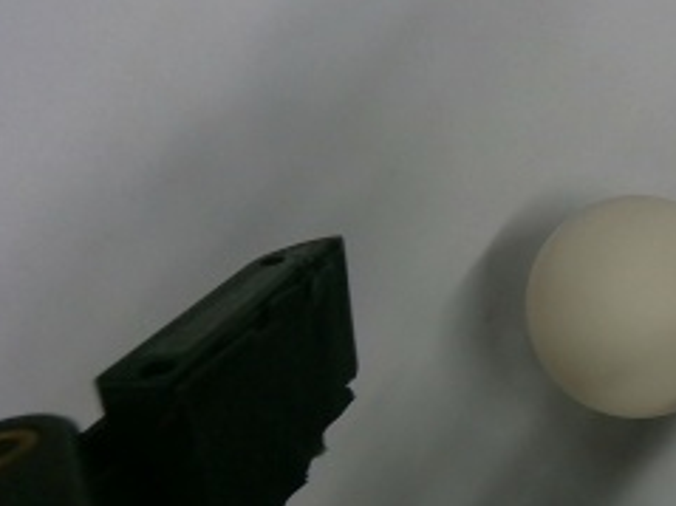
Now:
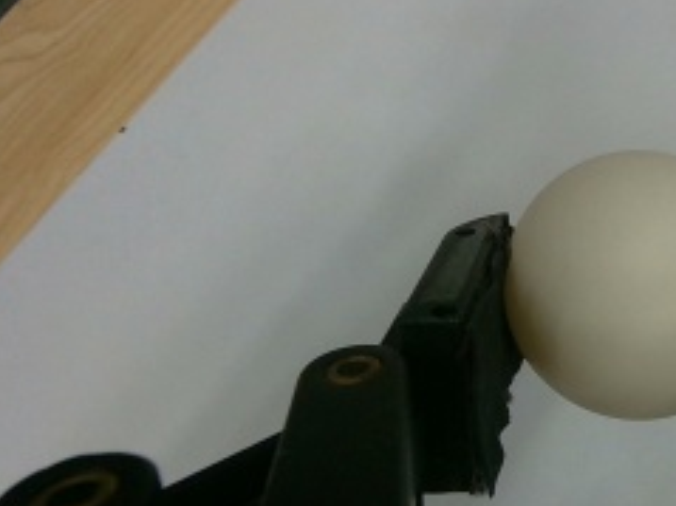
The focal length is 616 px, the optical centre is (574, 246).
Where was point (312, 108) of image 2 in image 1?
out of view
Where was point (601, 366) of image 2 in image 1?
moved
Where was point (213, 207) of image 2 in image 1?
out of view
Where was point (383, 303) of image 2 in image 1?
hidden
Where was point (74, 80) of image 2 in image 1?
out of view
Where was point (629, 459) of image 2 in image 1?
out of view
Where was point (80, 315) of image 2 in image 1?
out of view
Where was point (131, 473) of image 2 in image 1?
on the gripper
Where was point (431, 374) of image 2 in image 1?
on the gripper
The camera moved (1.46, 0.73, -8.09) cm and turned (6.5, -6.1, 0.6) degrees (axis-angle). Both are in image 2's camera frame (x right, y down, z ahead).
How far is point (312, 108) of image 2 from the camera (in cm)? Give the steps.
Match in image 1: out of view, so can't triangulate
Depth: about 22.7 cm
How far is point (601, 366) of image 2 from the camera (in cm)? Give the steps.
Match in image 1: it moved, so can't triangulate
Depth: about 8.5 cm
